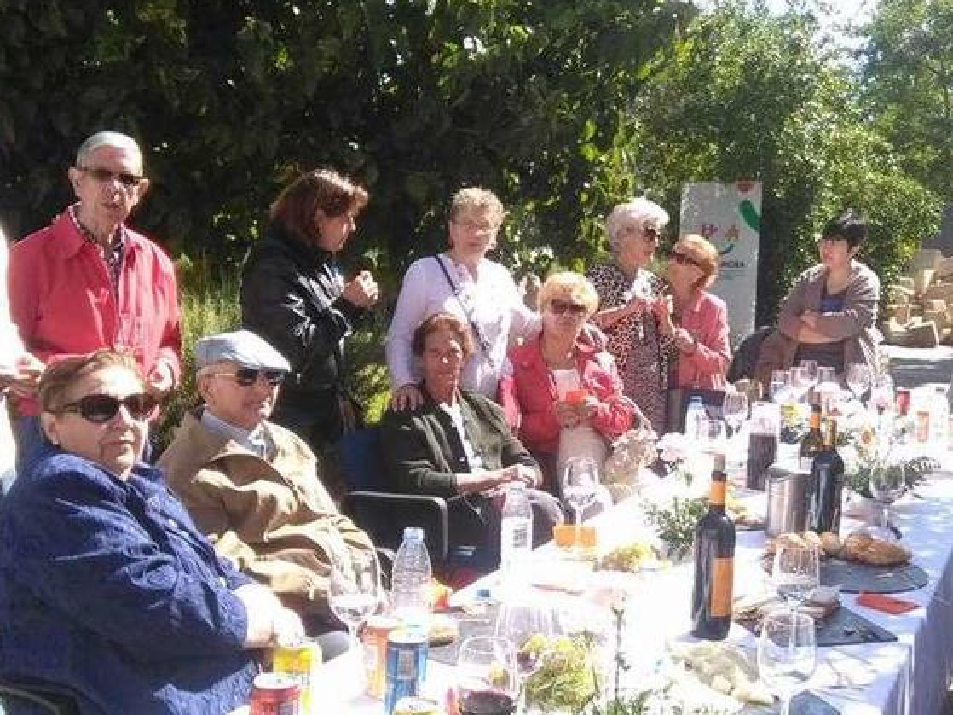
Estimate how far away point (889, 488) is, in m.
4.035
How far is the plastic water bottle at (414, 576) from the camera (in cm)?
256.1
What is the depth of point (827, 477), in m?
3.619
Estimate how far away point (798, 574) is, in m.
2.760
